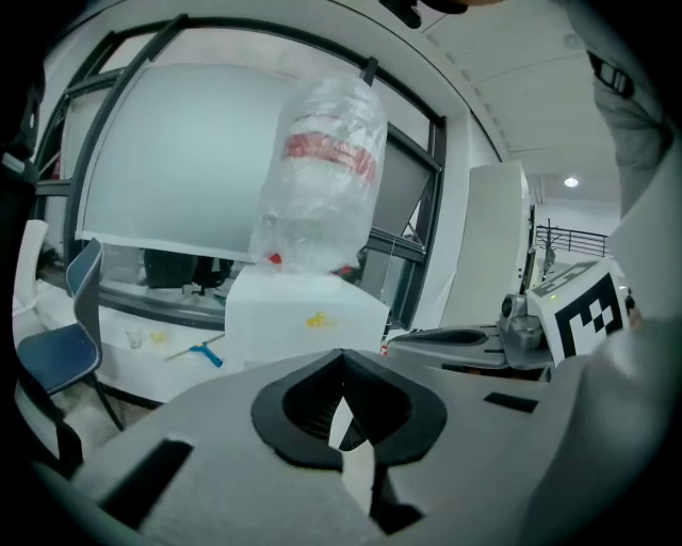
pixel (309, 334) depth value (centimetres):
24.7
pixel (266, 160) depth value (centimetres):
73.7
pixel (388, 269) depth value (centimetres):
166.9
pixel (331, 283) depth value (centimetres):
32.8
